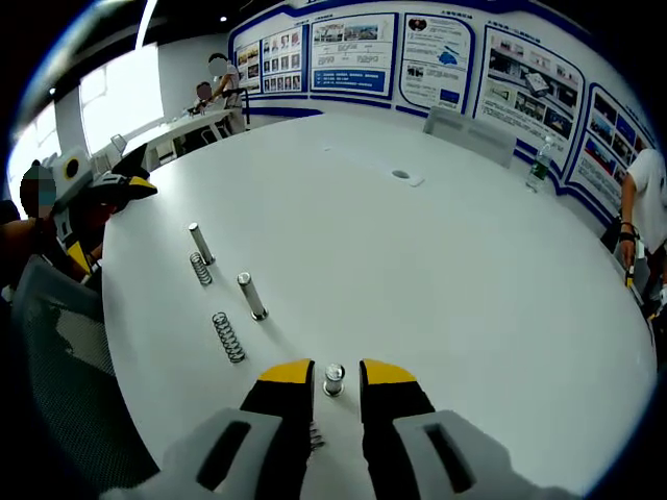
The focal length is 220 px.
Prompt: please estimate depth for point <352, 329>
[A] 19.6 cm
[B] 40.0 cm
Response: [A]

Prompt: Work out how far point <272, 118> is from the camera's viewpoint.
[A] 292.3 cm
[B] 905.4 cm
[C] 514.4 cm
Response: [A]

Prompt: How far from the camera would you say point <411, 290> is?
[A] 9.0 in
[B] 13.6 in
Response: [A]

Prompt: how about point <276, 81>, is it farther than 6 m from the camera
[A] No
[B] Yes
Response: [A]

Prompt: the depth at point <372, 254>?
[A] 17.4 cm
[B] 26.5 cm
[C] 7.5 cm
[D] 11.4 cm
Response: [B]

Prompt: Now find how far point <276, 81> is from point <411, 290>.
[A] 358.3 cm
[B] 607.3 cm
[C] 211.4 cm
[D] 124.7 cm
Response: [A]

